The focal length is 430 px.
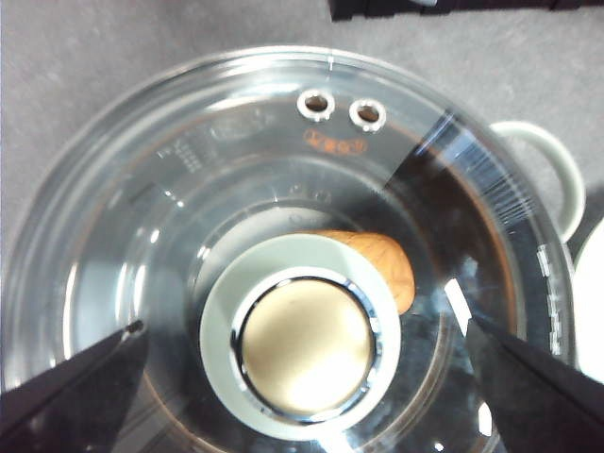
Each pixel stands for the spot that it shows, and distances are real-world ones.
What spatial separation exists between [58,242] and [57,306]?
0.03 meters

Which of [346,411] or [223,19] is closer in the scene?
[346,411]

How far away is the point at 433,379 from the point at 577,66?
0.29 meters

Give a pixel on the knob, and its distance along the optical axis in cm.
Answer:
(303,336), 12.7 cm

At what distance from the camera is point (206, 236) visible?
279mm

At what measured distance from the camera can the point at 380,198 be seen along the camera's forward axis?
0.28 meters

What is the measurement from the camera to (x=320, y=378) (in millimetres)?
126

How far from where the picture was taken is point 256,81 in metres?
0.18

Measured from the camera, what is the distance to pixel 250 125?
0.642ft

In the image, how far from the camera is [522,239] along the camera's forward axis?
0.20 meters

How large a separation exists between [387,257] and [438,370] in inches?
3.14

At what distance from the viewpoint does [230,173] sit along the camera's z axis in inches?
9.41

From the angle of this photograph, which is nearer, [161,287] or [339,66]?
[339,66]

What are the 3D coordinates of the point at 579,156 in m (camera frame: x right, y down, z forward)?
(0.214, -0.056, 0.348)

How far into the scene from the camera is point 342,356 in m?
0.13

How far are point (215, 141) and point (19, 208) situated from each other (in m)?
0.21

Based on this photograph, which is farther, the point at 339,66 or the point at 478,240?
the point at 478,240

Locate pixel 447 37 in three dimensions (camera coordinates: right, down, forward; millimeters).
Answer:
(110, -155, 354)

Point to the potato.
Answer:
(383, 263)
